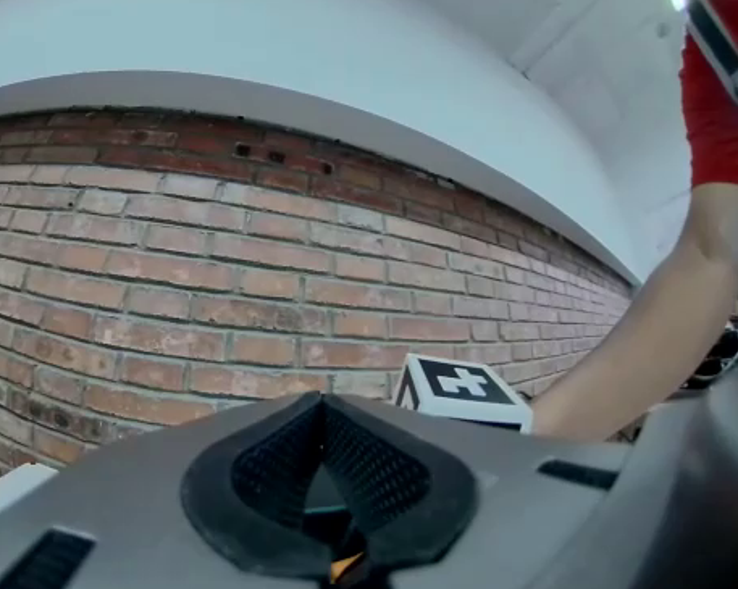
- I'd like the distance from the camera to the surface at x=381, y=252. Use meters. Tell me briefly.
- Relative to the camera, the surface at x=381, y=252 sits at a depth of 0.54 meters.
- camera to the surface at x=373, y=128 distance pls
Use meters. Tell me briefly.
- The surface at x=373, y=128 has a depth from the camera of 0.47 meters.
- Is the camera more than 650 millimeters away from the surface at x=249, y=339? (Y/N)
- N
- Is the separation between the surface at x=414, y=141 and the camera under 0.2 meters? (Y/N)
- N
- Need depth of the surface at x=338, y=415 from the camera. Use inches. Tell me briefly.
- The surface at x=338, y=415 is at a depth of 4 inches.
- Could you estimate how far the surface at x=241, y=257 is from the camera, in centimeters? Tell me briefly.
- Seen from the camera, the surface at x=241, y=257 lies at a depth of 39 centimeters.
